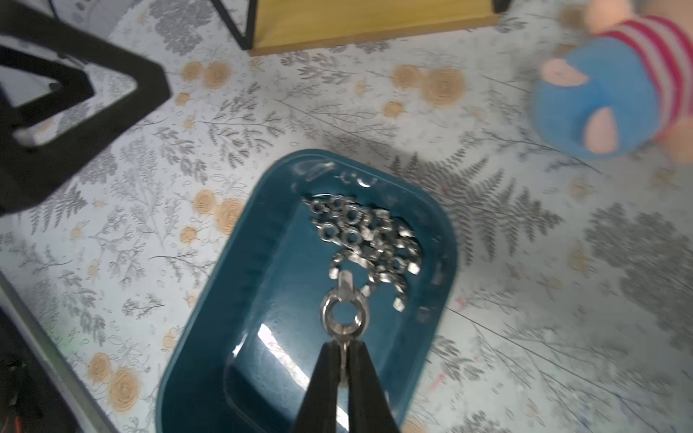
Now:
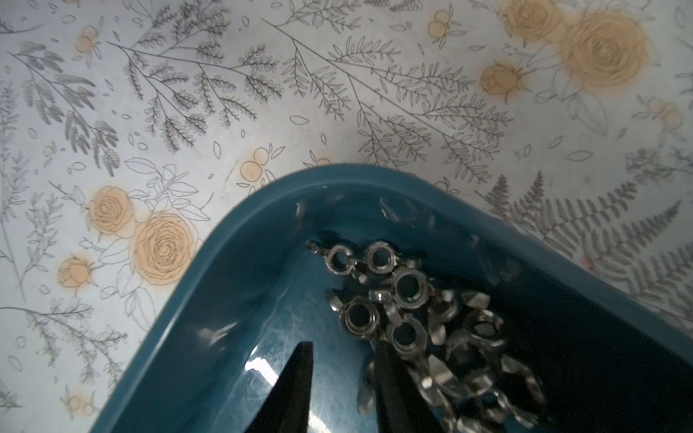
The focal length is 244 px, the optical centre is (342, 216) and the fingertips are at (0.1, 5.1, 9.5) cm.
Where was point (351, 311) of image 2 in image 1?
[325, 230]
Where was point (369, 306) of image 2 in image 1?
[333, 227]
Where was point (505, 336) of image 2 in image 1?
[397, 228]
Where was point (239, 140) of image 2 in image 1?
[265, 158]
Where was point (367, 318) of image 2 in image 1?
[333, 232]
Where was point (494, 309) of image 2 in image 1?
[392, 217]
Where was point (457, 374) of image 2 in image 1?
[376, 249]
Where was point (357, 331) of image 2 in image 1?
[328, 239]
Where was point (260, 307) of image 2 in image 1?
[279, 233]
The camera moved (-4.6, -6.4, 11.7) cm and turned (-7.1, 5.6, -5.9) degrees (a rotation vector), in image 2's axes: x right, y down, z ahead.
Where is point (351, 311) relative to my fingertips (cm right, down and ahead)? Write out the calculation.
Same point in image 1: (325, 230)
Lens distortion: small
With the camera's turn undone = (325, 230) rotated by (7.1, -5.6, 5.9) degrees = (301, 197)
Disparity in y = 197 - 311 = -114 px
Pixels from centre = 197 - 216 = -19 px
Depth = (focal length * move down - pixels from centre * move ahead) / disparity = (244 * (-6.4) - (-19) * 11.7) / (-114) = (-1561.6 - (-222.3)) / (-114) = -1339.3 / (-114) = 11.7 cm
Right of the camera ≈ 0.4 cm
Down from the camera ≈ 4.3 cm
Offset = (right, down, depth) - fingertips = (0.4, 4.3, 11.7) - (0.1, 5.1, 9.5) = (0.3, -0.8, 2.2) cm
Between the fingers? no
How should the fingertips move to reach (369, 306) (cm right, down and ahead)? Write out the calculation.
Same point in image 1: (333, 227)
Lens distortion: small
With the camera's turn undone = (333, 227) rotated by (7.1, -5.6, 5.9) degrees = (309, 194)
Disparity in y = 194 - 306 = -112 px
Pixels from centre = 194 - 216 = -22 px
Depth = (focal length * move down - pixels from centre * move ahead) / disparity = (244 * (-6.4) - (-22) * 11.7) / (-112) = (-1561.6 - (-257.4)) / (-112) = -1304.2 / (-112) = 11.6 cm
Right of the camera ≈ 1.3 cm
Down from the camera ≈ 4.0 cm
Offset = (right, down, depth) - fingertips = (1.3, 4.0, 11.6) - (0.1, 5.1, 9.5) = (1.2, -1.1, 2.1) cm
Between the fingers? no
